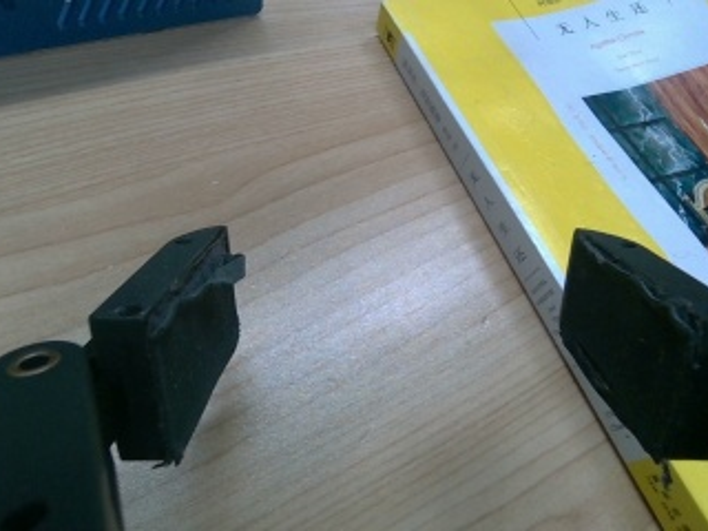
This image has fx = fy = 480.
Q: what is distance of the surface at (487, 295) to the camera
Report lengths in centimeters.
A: 14.7 cm
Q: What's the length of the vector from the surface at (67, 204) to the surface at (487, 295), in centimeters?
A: 12.6 cm
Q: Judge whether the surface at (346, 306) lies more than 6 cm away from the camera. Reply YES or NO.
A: YES
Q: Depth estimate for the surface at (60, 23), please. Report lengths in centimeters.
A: 16.1 cm
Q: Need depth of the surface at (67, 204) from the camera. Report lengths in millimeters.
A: 138 mm
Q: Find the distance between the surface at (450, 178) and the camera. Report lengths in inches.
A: 6.7 in
